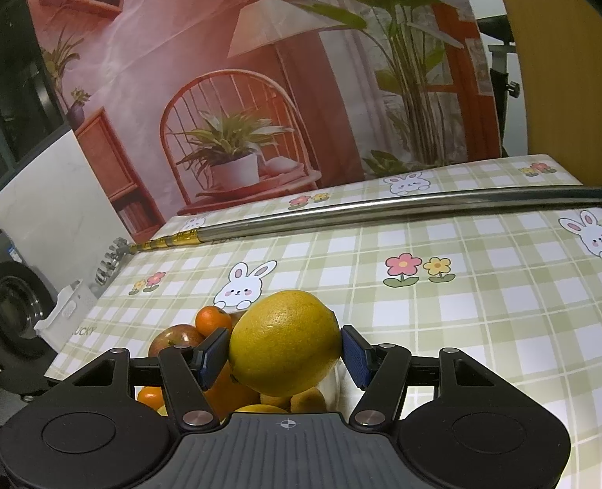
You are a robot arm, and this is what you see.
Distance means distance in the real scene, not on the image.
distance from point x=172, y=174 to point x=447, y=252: 0.792 metres
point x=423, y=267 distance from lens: 0.305 metres
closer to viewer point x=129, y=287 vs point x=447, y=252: Point x=447, y=252
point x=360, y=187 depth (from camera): 0.526 metres
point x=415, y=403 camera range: 0.180 metres
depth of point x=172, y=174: 0.824 metres
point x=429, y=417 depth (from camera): 0.054 metres
